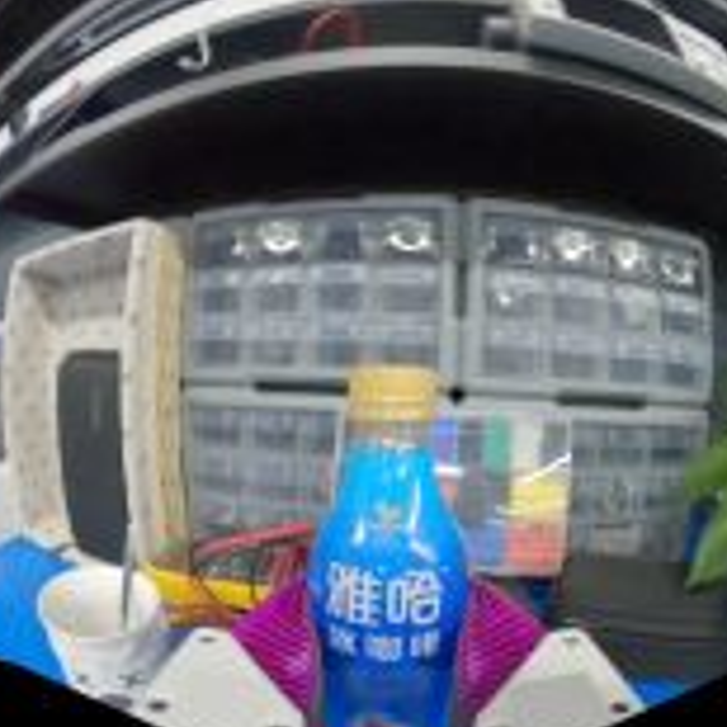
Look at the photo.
The camera sees the point at x=63, y=370 at a depth of 27 cm.
The camera depth at the small white cup at x=101, y=625 is 14 cm.
The point at x=73, y=276 lies at roughly 33 cm from the camera.
